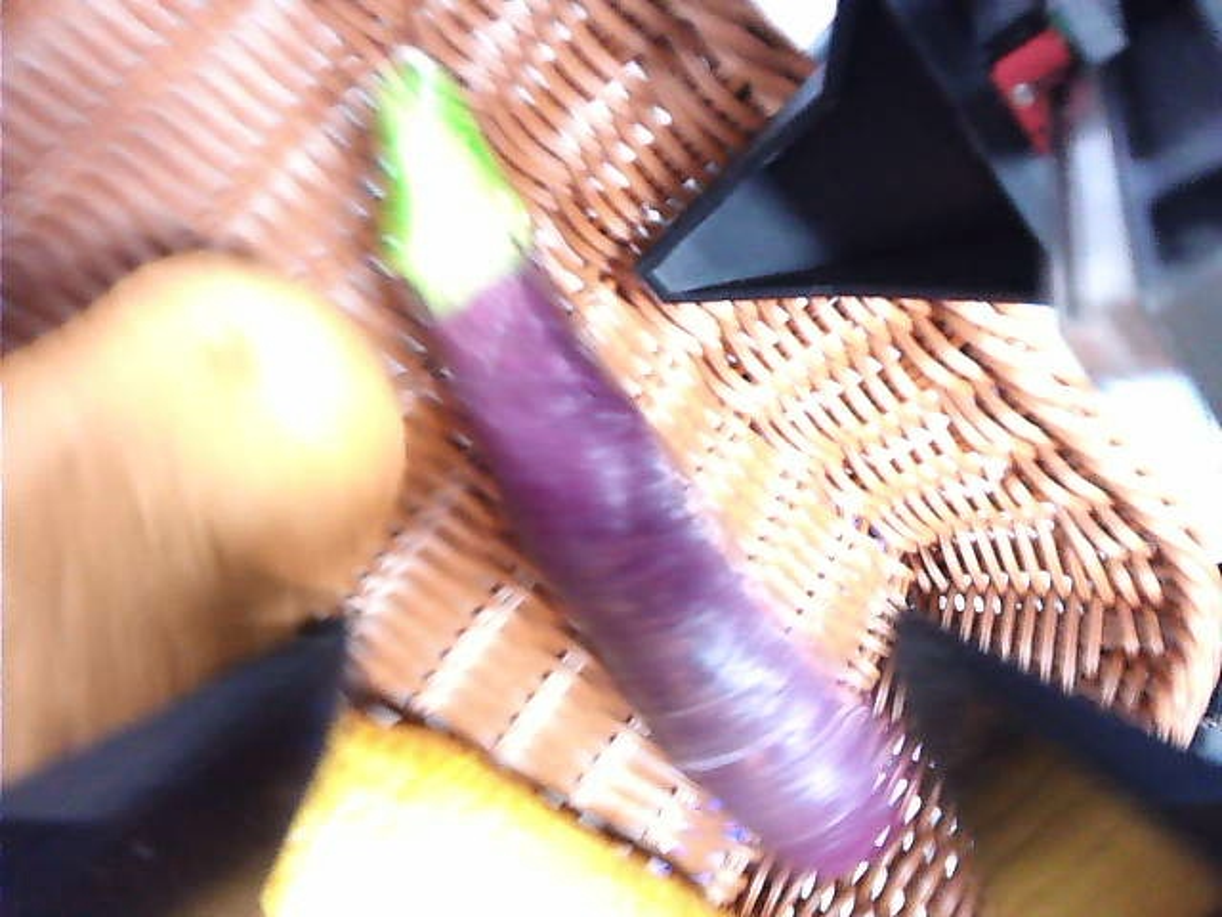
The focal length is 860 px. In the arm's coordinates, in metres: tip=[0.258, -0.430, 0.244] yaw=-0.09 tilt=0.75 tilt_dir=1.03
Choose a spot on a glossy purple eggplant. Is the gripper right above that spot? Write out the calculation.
Glossy purple eggplant: at (650, 575)
Going straight down, the gripper lands at: (548, 656)
Offset right in the picture: about 0.022 m
Offset up in the picture: about 0.017 m
Picture right, in the arm's axes = (cos(yaw), sin(yaw)) = (cos(-0.09), sin(-0.09)) = (0.996, -0.090)
Picture up, in the arm's axes = (-sin(yaw), cos(yaw)) = (0.090, 0.996)
Move = offset right * picture right + offset up * picture up = 0.022 * (0.996, -0.090) + 0.017 * (0.090, 0.996) = (0.023, 0.015) m
New position = tip + move = (0.258, -0.430) + (0.023, 0.015) = (0.281, -0.415) m
Length of the move = sqrt(0.023^2 + 0.015^2) = 0.027 m
Lined up (within 0.02 m)? 0.027 >= 0.02, so no
